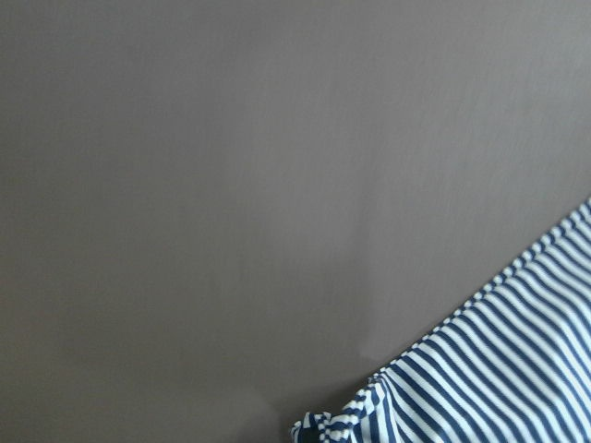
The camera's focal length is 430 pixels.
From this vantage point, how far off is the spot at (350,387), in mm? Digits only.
181
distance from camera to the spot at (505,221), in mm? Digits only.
194
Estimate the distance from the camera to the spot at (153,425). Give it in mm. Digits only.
173
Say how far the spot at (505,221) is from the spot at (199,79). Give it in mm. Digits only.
152
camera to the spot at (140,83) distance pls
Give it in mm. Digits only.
189
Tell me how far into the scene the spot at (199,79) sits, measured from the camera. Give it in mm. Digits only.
192
